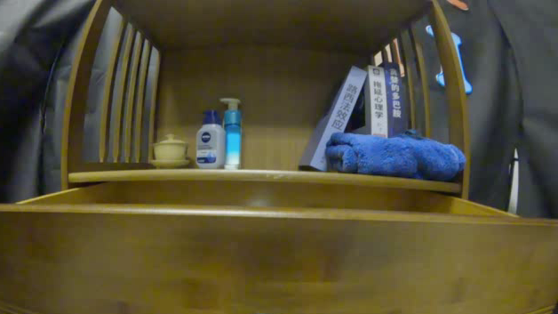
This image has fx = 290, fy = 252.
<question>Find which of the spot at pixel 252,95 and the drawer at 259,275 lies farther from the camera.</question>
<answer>spot at pixel 252,95</answer>
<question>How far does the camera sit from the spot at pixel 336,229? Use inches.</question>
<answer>4.7</answer>
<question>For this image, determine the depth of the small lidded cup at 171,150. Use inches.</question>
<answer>22.6</answer>
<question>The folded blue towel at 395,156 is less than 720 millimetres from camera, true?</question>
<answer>Yes.</answer>
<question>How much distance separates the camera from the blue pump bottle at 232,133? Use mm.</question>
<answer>605</answer>
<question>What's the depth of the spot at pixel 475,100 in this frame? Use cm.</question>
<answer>80.5</answer>
